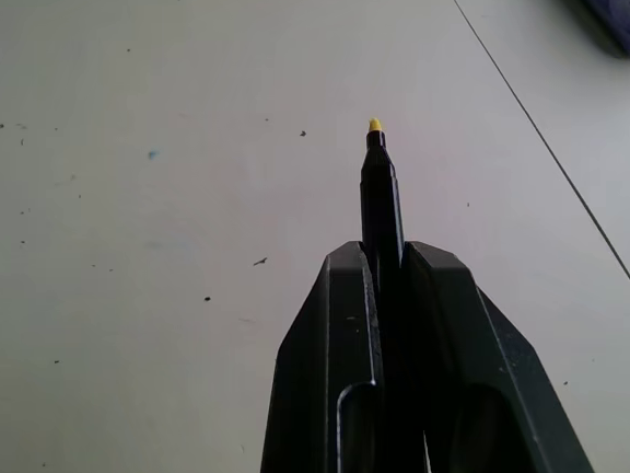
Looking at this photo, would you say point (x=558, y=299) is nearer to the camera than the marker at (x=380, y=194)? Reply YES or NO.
NO.
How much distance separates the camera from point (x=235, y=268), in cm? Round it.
It's roughly 17 centimetres from the lens.
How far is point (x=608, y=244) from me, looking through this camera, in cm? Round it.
Approximately 22 centimetres.
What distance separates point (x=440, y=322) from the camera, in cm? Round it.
About 6 centimetres from the camera.
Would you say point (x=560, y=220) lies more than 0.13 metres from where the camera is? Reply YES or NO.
YES.
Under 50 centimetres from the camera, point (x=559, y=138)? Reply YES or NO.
YES.
